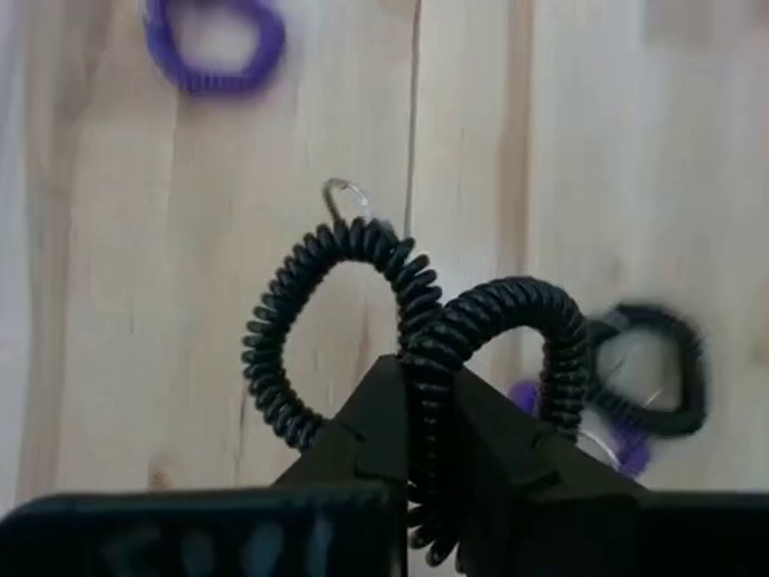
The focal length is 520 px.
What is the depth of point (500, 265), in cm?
19.7
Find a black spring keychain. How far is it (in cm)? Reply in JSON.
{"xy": [511, 303], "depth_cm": 9.8}
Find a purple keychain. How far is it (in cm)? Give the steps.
Position in the image: (202, 82)
Edges: (148, 48), (282, 48)
Size in pixels = 282 - 148 = 134 px
Actual size ≈ 5.2 cm
Distance from the camera = focal length × actual size / size in pixels = 520 × 5.2 / 134 = 20.2 cm
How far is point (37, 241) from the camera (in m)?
0.195
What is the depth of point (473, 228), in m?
0.199
